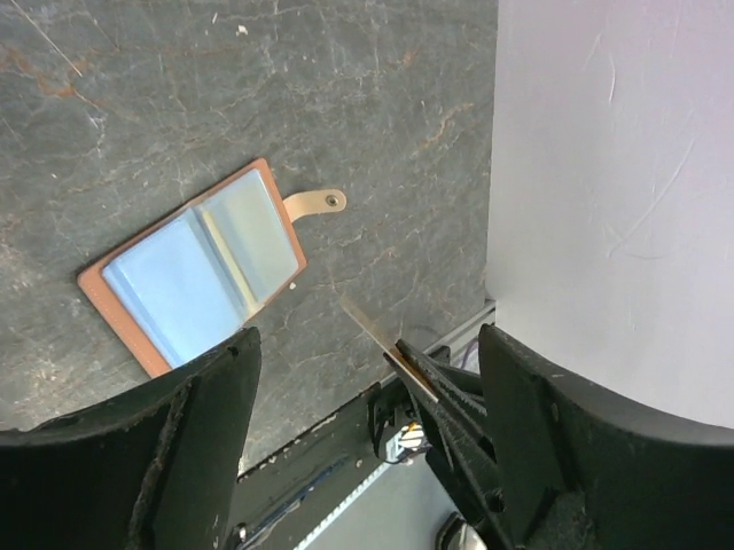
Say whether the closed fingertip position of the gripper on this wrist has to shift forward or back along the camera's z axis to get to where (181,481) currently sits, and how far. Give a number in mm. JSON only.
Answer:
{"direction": "back", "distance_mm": 63}

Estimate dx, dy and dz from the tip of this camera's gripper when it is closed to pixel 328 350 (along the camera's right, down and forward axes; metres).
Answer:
(-0.044, 0.055, 0.306)

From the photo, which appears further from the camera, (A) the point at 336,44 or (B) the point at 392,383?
(B) the point at 392,383

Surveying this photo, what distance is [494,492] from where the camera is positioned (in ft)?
0.656

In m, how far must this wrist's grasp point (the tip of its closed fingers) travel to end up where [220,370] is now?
0.054

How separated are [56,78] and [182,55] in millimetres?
79

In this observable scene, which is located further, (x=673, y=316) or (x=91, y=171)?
(x=673, y=316)

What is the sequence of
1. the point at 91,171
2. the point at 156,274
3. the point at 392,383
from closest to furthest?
the point at 91,171 → the point at 156,274 → the point at 392,383

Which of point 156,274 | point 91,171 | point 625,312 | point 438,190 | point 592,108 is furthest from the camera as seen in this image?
point 625,312

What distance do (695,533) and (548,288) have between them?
763 millimetres

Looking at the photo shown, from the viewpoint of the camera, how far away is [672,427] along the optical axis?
0.066 m

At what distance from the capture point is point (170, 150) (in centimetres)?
29.0

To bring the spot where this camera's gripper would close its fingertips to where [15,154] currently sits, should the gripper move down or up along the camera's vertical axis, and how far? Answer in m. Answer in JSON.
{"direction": "up", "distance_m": 0.081}

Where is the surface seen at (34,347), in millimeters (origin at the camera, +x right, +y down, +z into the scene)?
(-185, 39, 243)

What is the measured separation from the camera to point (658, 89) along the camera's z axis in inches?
24.44

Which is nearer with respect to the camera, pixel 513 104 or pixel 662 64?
pixel 662 64

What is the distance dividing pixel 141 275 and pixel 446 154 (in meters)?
0.443

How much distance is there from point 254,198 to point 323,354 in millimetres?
181

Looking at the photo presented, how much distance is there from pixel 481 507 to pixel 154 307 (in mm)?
223

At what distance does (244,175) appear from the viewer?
33.1 centimetres

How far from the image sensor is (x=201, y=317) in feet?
1.033

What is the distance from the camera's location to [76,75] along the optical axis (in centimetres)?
24.1

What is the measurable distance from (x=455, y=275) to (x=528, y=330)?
0.230 m

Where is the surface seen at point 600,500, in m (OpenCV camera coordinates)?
(0.035, 0.035, 0.069)

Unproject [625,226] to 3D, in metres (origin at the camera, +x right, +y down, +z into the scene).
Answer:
(0.383, -0.076, 0.679)

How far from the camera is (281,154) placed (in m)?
0.368

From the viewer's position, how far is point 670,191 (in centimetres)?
63.7
